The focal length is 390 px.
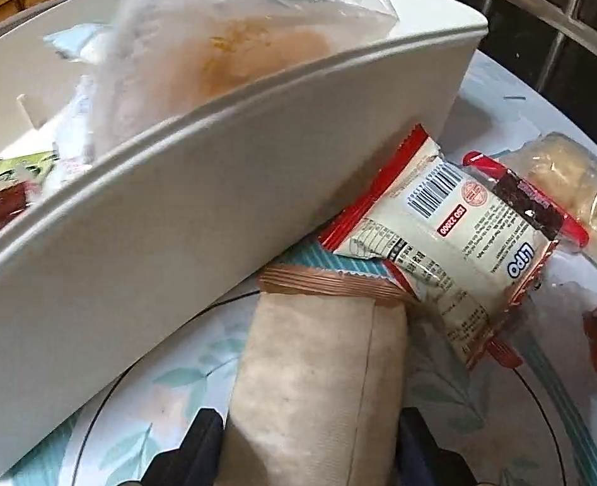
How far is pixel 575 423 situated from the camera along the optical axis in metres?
0.121

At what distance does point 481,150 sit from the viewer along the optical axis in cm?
22.3

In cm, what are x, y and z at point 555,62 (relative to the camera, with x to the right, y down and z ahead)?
(31.0, -24.4, 37.2)

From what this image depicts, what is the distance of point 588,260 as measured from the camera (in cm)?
17.4

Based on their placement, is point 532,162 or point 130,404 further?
point 532,162

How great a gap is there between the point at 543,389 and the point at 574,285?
6.5 cm

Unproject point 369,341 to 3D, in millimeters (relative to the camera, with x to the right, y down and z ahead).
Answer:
(23, 31, 121)

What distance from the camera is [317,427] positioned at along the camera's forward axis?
10.2cm

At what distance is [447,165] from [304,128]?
7.5 centimetres

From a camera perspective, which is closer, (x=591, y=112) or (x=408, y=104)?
(x=408, y=104)

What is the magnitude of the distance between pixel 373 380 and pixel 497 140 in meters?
0.200

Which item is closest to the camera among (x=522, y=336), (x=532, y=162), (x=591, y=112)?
(x=522, y=336)

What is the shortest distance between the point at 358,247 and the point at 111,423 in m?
0.119

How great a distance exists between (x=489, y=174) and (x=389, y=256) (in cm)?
7.6

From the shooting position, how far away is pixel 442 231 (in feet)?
0.473

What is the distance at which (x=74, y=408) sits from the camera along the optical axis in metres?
0.117

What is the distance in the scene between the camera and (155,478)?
72mm

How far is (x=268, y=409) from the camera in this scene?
0.108 meters

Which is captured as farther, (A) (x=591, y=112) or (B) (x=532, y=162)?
(A) (x=591, y=112)

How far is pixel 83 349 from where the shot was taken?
102mm

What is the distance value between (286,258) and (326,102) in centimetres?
7.4

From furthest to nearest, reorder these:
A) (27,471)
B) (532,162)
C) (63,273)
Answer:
(532,162) → (27,471) → (63,273)

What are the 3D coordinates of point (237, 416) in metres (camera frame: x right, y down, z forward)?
(-0.019, 0.052, 0.108)
